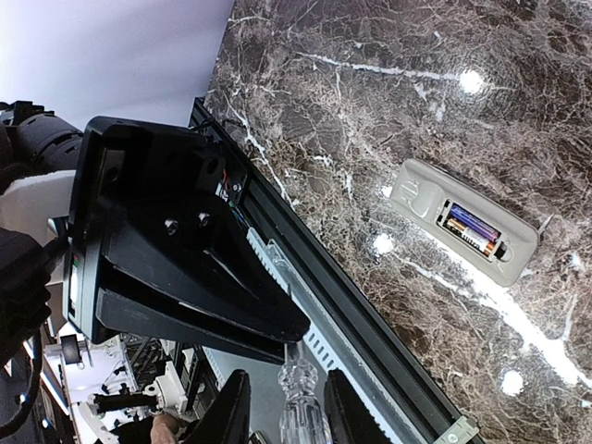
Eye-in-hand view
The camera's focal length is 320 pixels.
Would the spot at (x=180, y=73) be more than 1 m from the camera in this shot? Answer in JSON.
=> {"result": false}
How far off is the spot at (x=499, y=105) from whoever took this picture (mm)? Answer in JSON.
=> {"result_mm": 196}
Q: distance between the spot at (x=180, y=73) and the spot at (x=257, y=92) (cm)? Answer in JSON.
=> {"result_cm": 24.5}
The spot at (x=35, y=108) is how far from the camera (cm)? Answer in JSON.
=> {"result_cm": 17.2}
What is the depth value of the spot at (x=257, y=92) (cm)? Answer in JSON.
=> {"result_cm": 45.9}
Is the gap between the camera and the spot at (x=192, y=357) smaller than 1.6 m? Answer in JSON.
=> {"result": true}
